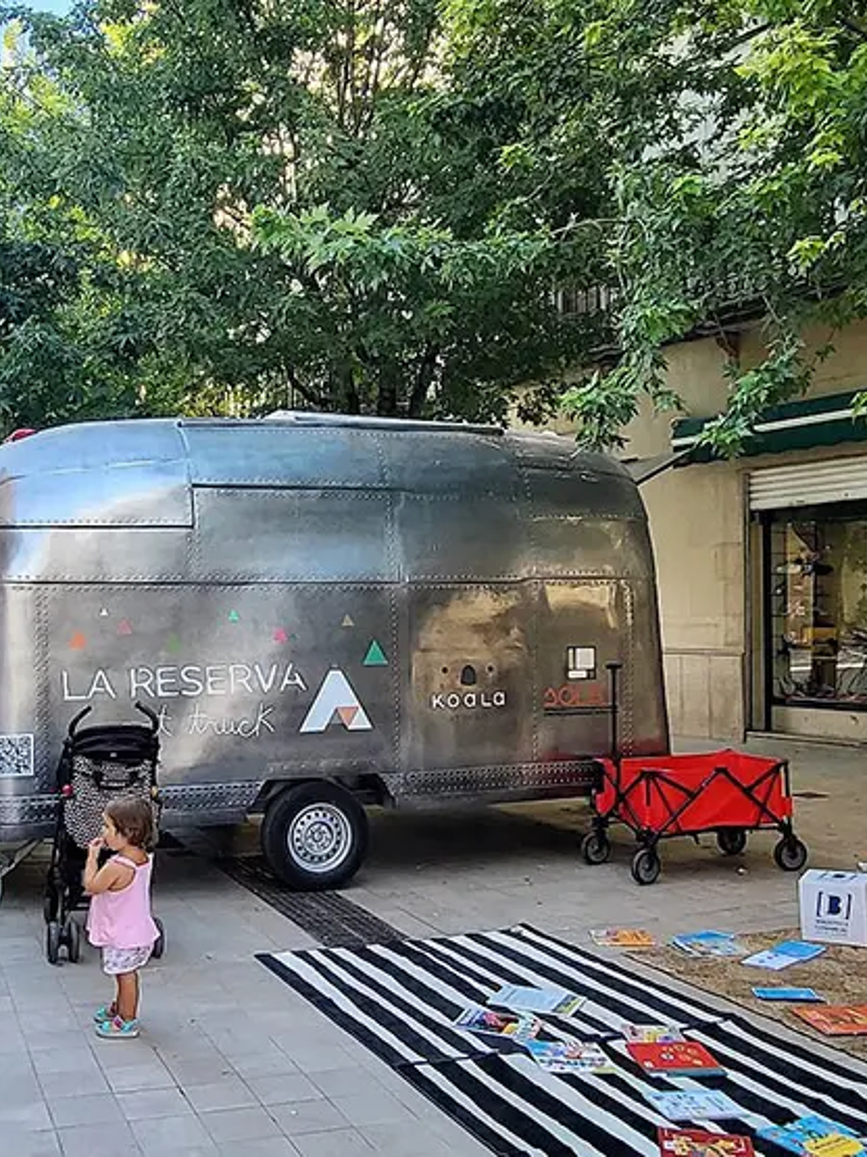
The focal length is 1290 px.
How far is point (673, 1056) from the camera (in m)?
4.934
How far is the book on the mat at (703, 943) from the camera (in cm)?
658.0
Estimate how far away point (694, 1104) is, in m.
4.520
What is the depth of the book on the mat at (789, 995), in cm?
569.9
